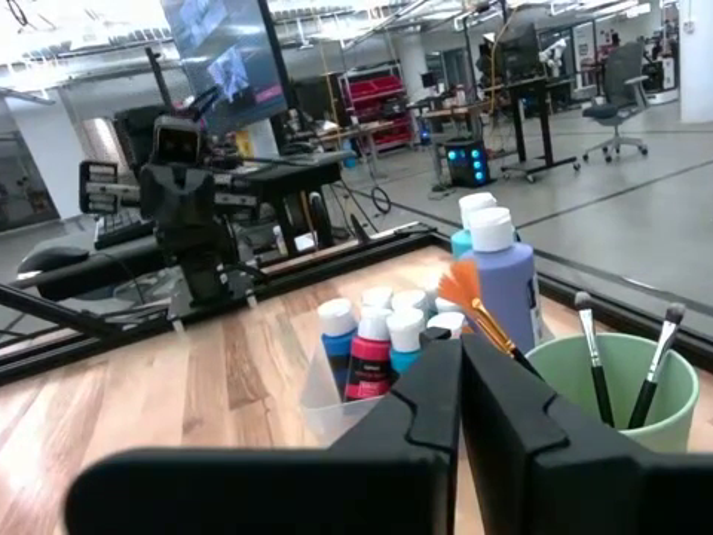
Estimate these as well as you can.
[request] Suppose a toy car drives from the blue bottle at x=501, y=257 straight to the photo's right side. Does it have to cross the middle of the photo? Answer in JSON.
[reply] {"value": "no"}
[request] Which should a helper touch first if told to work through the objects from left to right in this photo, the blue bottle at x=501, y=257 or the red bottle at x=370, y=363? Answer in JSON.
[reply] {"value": "the red bottle"}
